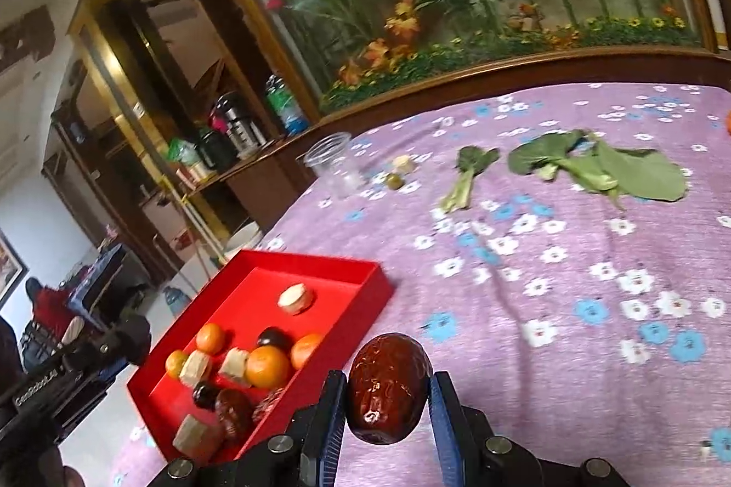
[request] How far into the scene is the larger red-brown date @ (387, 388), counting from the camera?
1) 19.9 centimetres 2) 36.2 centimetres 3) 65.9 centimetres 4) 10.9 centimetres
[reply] 4) 10.9 centimetres
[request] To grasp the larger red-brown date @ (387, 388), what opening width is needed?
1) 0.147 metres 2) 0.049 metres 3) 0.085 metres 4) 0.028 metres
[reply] 4) 0.028 metres
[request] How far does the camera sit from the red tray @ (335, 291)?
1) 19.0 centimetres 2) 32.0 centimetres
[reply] 2) 32.0 centimetres
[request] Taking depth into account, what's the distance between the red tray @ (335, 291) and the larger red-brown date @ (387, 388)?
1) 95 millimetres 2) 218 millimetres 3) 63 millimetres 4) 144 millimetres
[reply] 2) 218 millimetres
